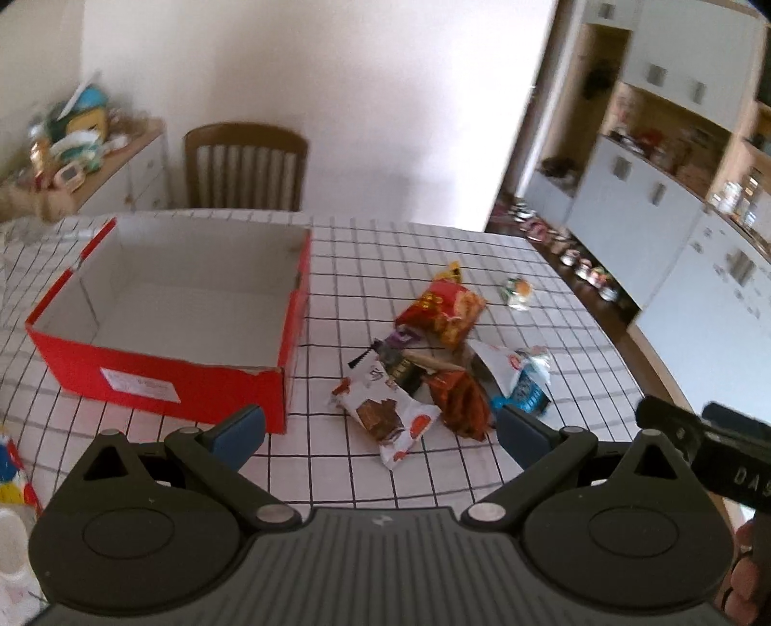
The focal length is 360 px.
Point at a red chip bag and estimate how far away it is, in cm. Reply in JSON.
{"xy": [448, 309], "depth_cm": 41.7}
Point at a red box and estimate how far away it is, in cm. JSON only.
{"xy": [180, 318], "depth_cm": 39.4}
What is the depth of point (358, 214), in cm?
130.9
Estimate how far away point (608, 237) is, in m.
1.99
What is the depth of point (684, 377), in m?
1.42
